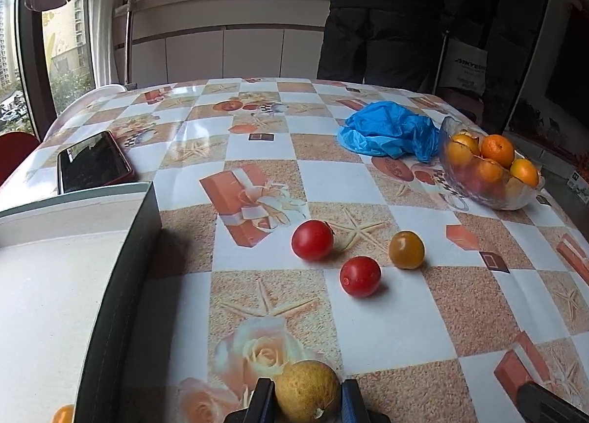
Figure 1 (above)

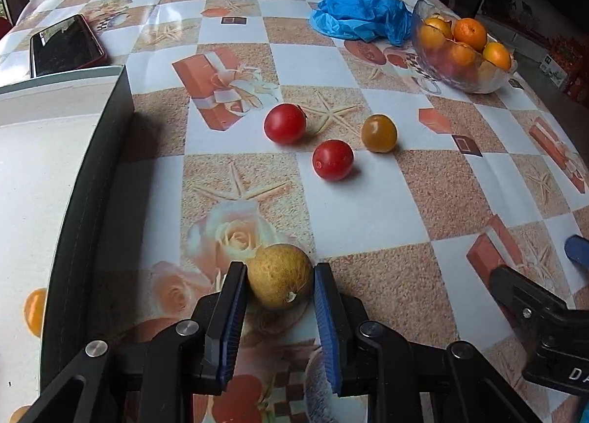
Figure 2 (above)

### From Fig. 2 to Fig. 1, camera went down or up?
up

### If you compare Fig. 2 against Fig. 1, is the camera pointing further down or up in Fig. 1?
up

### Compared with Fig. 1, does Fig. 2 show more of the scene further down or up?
down

